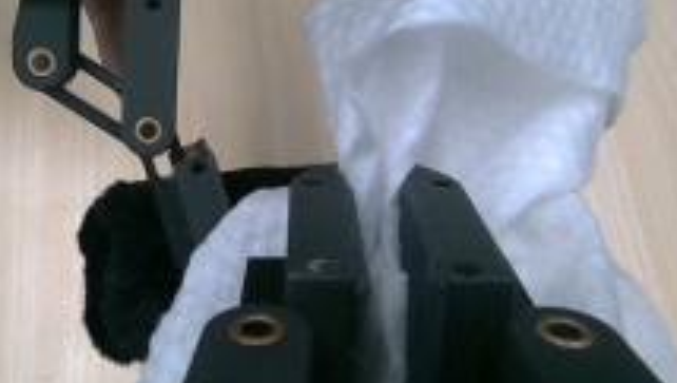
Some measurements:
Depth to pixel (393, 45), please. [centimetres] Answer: Looks like 10 centimetres.
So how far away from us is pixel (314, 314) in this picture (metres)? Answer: Approximately 0.08 metres.
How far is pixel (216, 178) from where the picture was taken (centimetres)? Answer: Approximately 14 centimetres.
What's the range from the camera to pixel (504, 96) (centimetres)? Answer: I'd estimate 11 centimetres.
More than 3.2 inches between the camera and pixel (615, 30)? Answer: Yes
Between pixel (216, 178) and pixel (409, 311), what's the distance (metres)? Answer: I get 0.06 metres.
